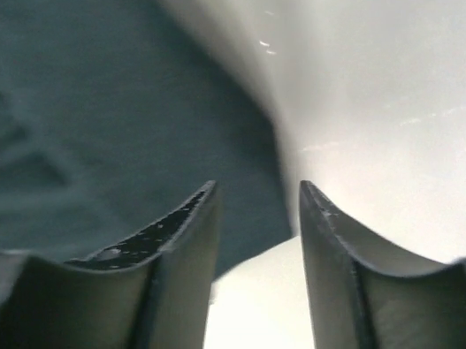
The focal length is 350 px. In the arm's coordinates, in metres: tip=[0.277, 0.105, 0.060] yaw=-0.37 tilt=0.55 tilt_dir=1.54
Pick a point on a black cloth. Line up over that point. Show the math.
Black cloth: at (111, 117)
Going straight down, the gripper lands at: (277, 146)
Offset right in the picture ≈ -0.094 m
Offset up in the picture ≈ 0.014 m
Picture right, in the arm's axes = (cos(yaw), sin(yaw)) = (cos(-0.37), sin(-0.37)) = (0.932, -0.362)
Picture up, in the arm's axes = (-sin(yaw), cos(yaw)) = (0.362, 0.932)
Move = offset right × picture right + offset up × picture up = -0.094 × (0.932, -0.362) + 0.014 × (0.362, 0.932) = (-0.083, 0.047) m
Target = tip + move = (0.277, 0.105) + (-0.083, 0.047) = (0.194, 0.152) m
Distance to move = √((-0.083)² + 0.047²) = 0.095 m
Lined up before the move (within 0.02 m)? 0.095 ≥ 0.02, so no
